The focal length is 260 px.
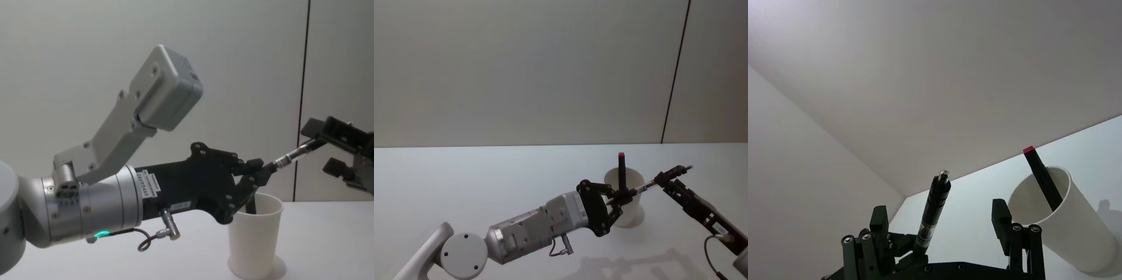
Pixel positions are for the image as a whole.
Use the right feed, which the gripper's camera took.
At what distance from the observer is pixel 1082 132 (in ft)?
1.547

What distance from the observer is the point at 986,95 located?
535mm

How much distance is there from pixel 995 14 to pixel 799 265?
0.779 meters

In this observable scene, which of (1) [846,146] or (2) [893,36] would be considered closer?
(2) [893,36]

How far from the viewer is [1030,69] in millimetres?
461

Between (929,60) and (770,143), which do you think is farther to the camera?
(770,143)

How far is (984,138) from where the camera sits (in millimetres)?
616

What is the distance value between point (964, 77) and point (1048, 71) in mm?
161

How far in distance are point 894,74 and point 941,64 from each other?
129mm

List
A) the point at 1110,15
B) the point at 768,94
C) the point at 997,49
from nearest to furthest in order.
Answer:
1. the point at 1110,15
2. the point at 997,49
3. the point at 768,94

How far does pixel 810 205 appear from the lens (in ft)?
2.507

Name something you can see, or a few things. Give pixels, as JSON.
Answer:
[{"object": "cup", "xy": [1071, 219]}]

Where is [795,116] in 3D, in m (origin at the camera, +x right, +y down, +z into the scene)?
(-0.456, -0.077, 0.828)

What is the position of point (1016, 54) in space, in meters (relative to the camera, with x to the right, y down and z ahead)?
(0.148, -0.154, 0.454)

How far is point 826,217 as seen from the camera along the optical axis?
0.780m

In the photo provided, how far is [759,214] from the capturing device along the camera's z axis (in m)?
0.685

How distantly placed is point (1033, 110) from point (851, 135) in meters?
0.575

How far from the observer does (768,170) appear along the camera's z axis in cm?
73.1
